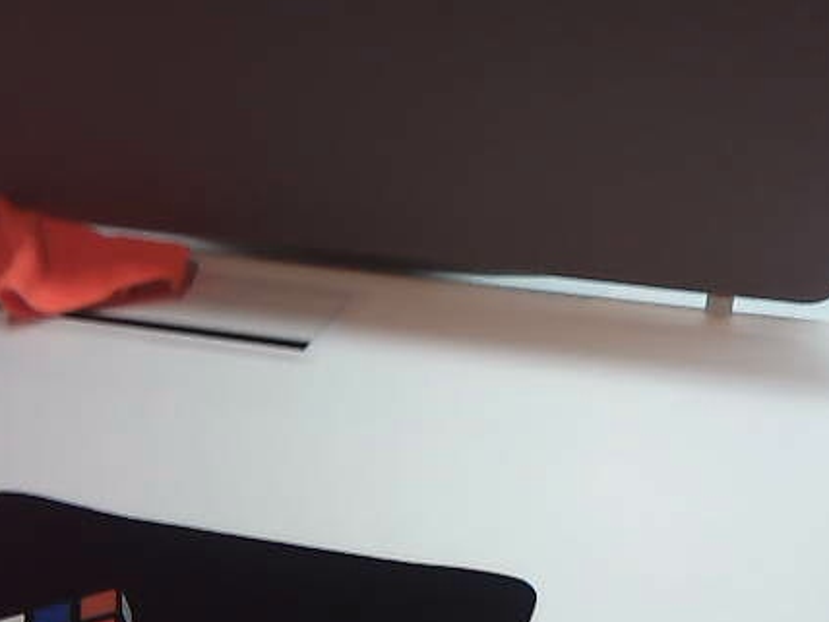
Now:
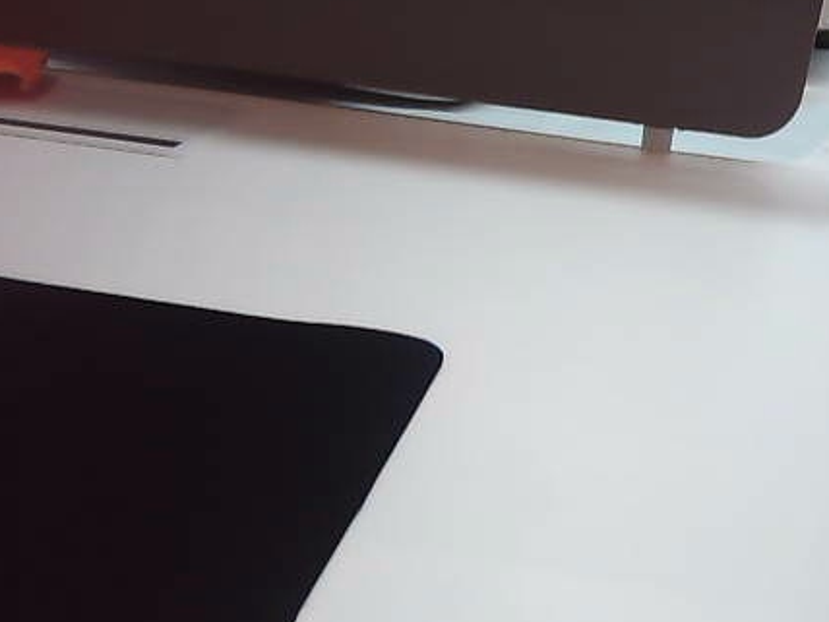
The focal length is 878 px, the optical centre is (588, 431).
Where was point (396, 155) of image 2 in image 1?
[488, 341]
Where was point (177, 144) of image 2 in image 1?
[306, 345]
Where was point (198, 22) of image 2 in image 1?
[316, 218]
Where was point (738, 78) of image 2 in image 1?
[791, 258]
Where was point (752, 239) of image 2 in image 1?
[803, 425]
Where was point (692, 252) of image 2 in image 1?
[748, 447]
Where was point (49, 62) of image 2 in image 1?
[189, 245]
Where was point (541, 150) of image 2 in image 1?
[615, 321]
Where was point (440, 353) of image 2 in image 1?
[533, 592]
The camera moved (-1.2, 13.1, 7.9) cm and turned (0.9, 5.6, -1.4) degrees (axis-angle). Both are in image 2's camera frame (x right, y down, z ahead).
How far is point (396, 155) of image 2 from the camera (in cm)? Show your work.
In image 1: (488, 341)
Lens distortion: small
Corrected for the turn = (488, 341) rotated by (-0.9, -5.6, 1.4) degrees = (402, 350)
Disparity in y = 350 − 155 = 195 px
Pixels from centre = 350 − 431 = -81 px
Depth = (focal length × move down − pixels from centre × move ahead) ÷ disparity = (878 × 13.1 − (-81) × 7.9) ÷ 195 = (11501.8 − (-639.9)) ÷ 195 = 12141.7 ÷ 195 = 62.3 cm
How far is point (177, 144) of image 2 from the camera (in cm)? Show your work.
In image 1: (306, 345)
Lens distortion: small
Corrected for the turn = (306, 345) rotated by (-0.9, -5.6, 1.4) degrees = (211, 348)
Disparity in y = 348 − 144 = 204 px
Pixels from centre = 348 − 431 = -83 px
Depth = (focal length × move down − pixels from centre × move ahead) ÷ disparity = (878 × 13.1 − (-83) × 7.9) ÷ 204 = (11501.8 − (-655.7)) ÷ 204 = 12157.5 ÷ 204 = 59.6 cm
